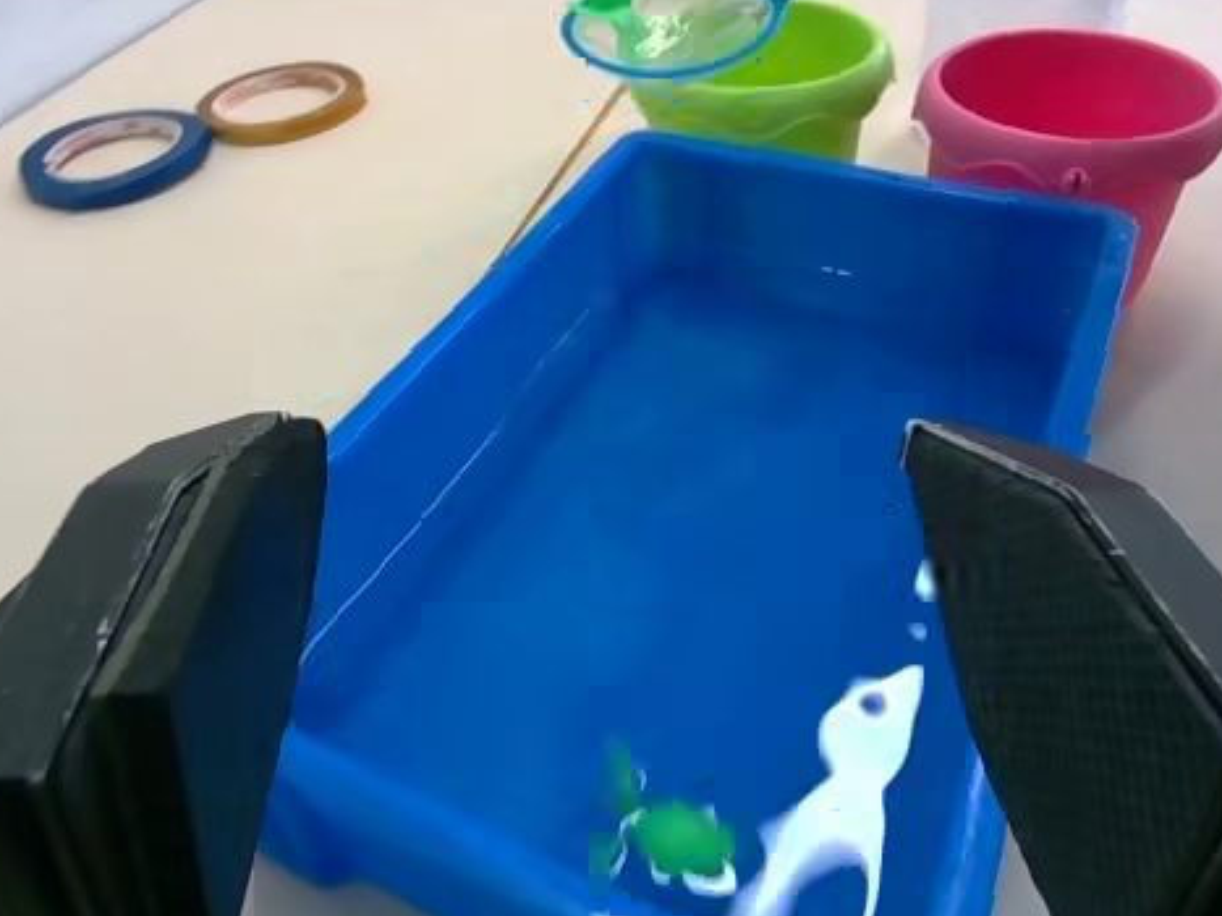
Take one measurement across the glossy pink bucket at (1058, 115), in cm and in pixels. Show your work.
Actual span ≈ 9.3 cm
Edge pixels: (958, 50), (1179, 194)
Apparent span = sqrt((1179 - 958)^2 + (194 - 50)^2) = 264 px
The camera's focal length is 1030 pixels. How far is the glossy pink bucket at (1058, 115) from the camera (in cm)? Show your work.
Depth = focal length * actual span / apparent span = 1030 * 9.3 / 264 = 36.3 cm
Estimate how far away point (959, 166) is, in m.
0.354
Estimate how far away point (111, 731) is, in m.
0.056
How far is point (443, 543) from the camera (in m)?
0.304
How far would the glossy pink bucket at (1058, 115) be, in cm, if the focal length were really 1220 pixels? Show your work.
Depth = focal length * actual span / apparent span = 1220 * 9.3 / 264 = 43.0 cm
